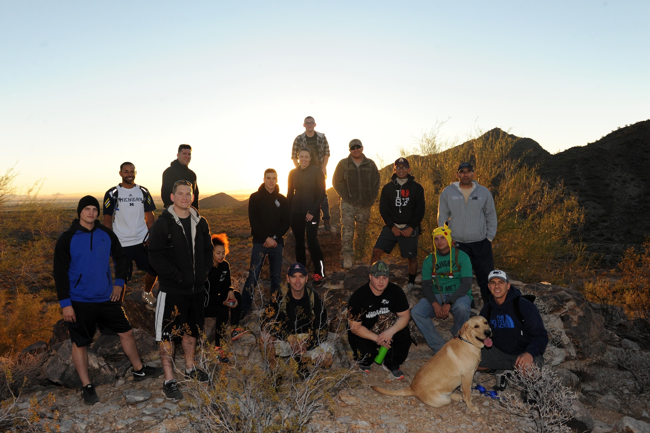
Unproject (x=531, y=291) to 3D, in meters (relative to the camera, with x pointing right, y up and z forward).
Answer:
(3.57, -1.30, 6.38)

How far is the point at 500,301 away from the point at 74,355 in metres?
4.66

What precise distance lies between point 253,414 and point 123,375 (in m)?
2.76

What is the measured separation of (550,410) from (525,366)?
505mm

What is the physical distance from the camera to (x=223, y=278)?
16.2ft

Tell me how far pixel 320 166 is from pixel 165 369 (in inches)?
170

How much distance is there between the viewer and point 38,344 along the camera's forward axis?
7242 millimetres

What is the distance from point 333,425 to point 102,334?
3662mm

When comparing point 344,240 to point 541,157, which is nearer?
point 344,240

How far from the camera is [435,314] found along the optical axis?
4863 mm

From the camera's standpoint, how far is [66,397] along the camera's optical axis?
4.25 meters

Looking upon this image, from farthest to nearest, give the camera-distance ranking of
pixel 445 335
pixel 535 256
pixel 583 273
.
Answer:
pixel 583 273 → pixel 535 256 → pixel 445 335

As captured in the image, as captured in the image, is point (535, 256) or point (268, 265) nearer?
point (268, 265)

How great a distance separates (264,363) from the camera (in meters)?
3.36

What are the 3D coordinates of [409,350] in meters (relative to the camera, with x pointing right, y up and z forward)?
(1.26, -1.99, 5.50)

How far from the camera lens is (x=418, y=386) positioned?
3777mm

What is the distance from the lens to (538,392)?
3.57m

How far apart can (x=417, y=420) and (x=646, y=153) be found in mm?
45826

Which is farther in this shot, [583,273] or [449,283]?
[583,273]

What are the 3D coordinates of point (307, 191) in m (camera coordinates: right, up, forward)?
(-0.29, 0.42, 6.19)

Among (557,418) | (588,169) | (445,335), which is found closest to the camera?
(557,418)

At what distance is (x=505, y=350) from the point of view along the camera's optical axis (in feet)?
13.8

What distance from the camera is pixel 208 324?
18.4ft
